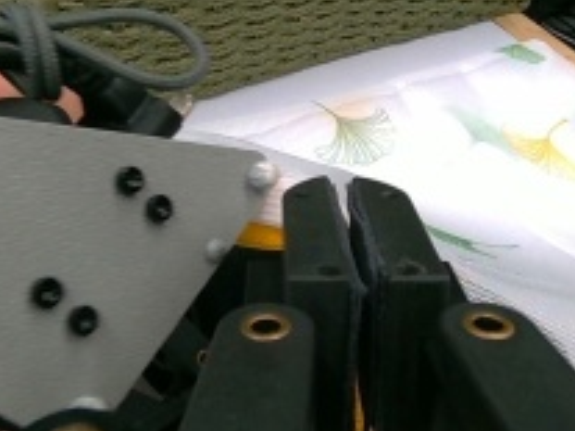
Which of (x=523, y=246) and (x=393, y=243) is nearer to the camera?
(x=393, y=243)

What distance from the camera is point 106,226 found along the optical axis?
9.9 centimetres

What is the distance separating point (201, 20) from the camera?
29.0cm

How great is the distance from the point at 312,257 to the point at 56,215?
0.134 ft

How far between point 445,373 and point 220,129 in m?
0.265

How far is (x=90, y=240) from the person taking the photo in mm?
98

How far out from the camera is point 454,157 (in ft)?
1.113

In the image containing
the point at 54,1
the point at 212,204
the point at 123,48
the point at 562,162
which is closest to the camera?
the point at 212,204

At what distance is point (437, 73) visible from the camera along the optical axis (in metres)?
0.389

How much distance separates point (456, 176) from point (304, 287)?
27.0 centimetres

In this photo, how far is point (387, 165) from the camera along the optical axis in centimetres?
32.5

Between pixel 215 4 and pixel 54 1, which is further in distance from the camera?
pixel 215 4

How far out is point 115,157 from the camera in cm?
9.9

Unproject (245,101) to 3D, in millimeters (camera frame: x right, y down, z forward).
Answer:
(-23, -64, 338)

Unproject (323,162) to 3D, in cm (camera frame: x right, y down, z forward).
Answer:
(1.9, -2.8, 31.9)

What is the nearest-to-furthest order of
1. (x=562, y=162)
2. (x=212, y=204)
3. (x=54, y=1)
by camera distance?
1. (x=212, y=204)
2. (x=54, y=1)
3. (x=562, y=162)

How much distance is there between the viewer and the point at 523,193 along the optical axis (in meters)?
0.331

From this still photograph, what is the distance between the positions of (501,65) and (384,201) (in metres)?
0.350

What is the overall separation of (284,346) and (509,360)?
0.024 meters

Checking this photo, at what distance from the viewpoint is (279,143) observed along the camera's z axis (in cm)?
32.2

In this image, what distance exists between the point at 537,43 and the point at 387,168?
19.8 cm

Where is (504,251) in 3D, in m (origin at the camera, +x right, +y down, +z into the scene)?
(0.108, 0.018, 0.302)
